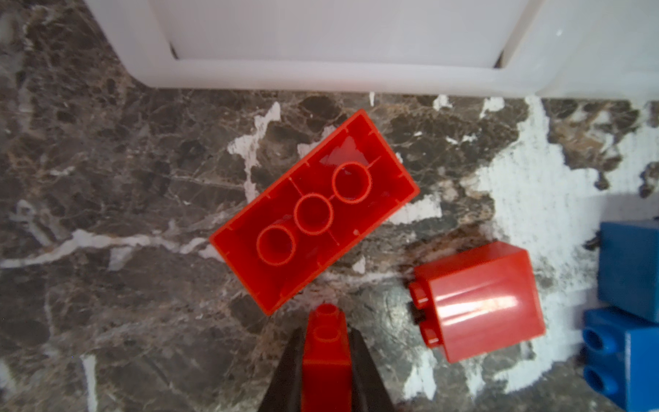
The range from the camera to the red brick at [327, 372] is 74 mm.
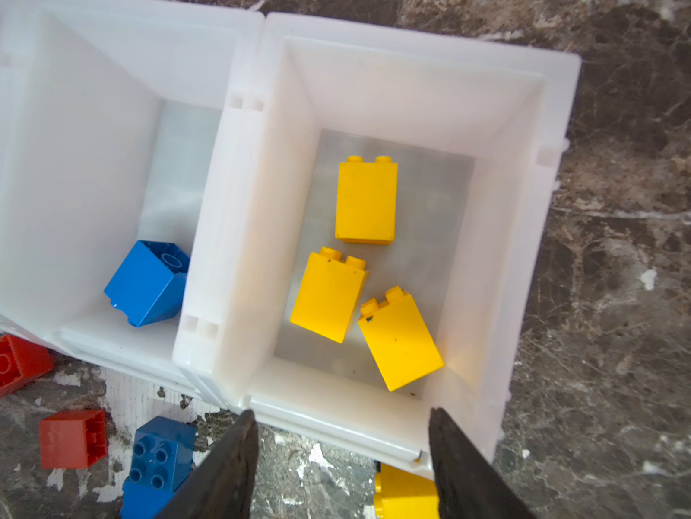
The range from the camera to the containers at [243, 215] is 118 mm.
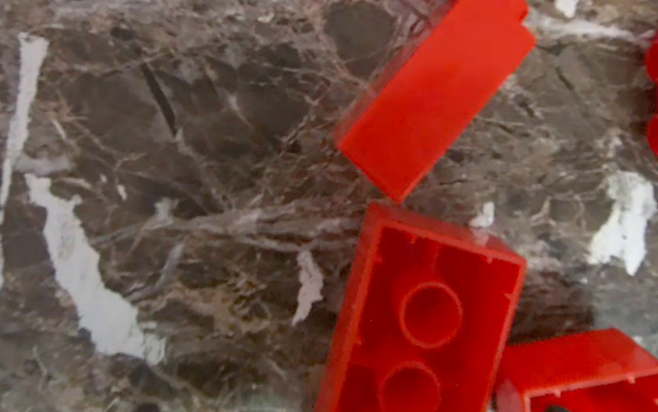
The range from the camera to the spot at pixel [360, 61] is 124 mm.
